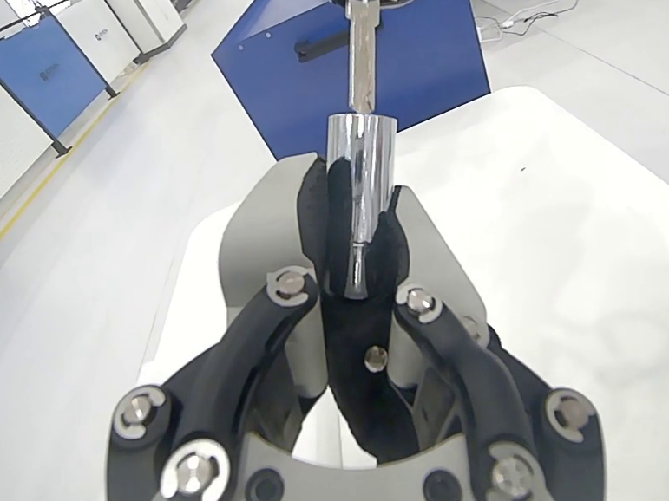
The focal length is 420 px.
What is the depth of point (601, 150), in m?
0.473
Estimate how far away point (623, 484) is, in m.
0.245
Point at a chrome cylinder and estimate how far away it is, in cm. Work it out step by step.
Position in the image: (362, 141)
Opposite edges: (353, 298), (363, 115)
Apparent size = sqrt((363 - 353)^2 + (298 - 115)^2) = 183 px
Real size: about 4.9 cm
Depth = focal length * real size / apparent size = 420 * 4.9 / 183 = 11.2 cm
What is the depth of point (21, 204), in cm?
319.7
